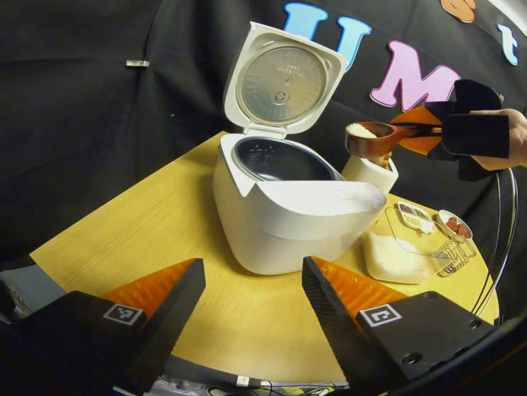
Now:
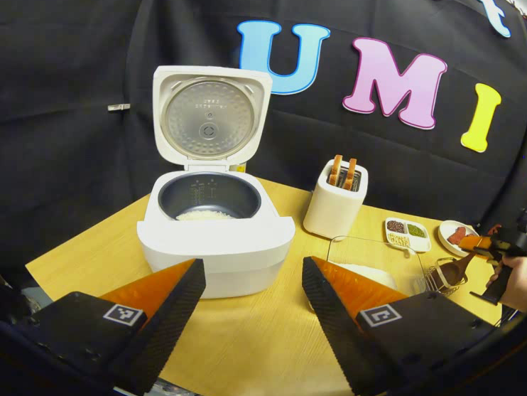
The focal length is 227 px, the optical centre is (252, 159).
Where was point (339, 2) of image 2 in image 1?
[382, 6]
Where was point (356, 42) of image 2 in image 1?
[392, 43]
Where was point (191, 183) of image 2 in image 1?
[251, 147]
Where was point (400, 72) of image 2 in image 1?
[423, 76]
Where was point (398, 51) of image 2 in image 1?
[423, 58]
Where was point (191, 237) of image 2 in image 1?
[321, 193]
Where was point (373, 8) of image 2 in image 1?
[410, 17]
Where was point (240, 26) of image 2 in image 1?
[288, 6]
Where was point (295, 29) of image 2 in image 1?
[341, 20]
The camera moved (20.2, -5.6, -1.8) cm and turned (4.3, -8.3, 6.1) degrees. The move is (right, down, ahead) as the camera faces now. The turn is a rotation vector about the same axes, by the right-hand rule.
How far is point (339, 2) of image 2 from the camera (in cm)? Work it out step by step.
Same point in image 1: (382, 6)
Lens distortion: too large to triangulate
Depth by eye ≈ 55.3 cm
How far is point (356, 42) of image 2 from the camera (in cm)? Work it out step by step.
Same point in image 1: (392, 43)
Lens distortion: too large to triangulate
Depth by eye ≈ 58.7 cm
